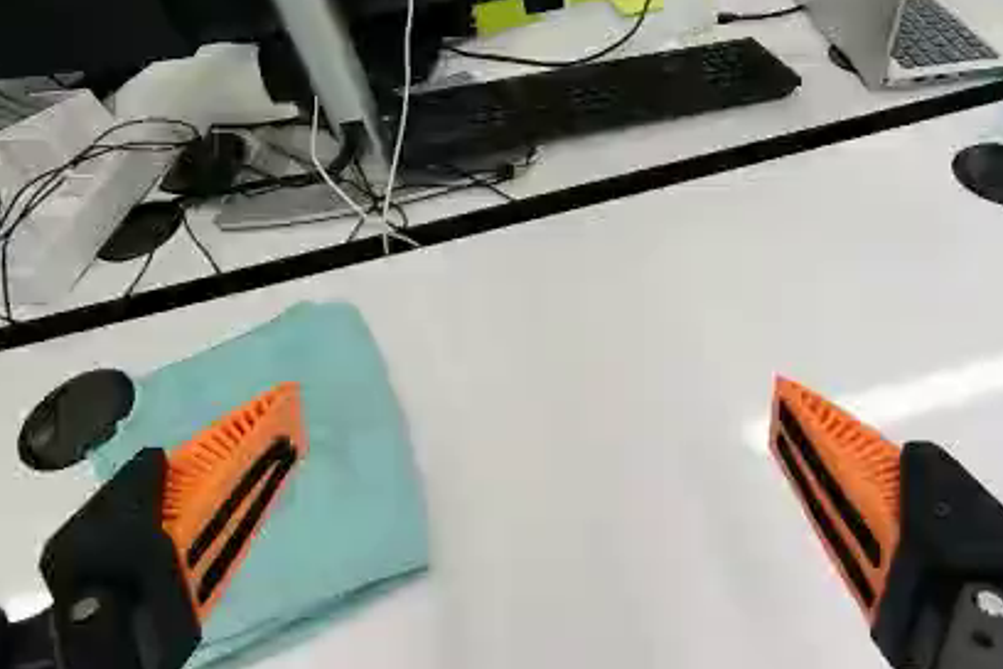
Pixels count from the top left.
Camera-to-green towel range? In centimetres, please. Answer: 36.3
At what distance from the camera does the black keyboard appear? In centimetres, please. Answer: 61.9
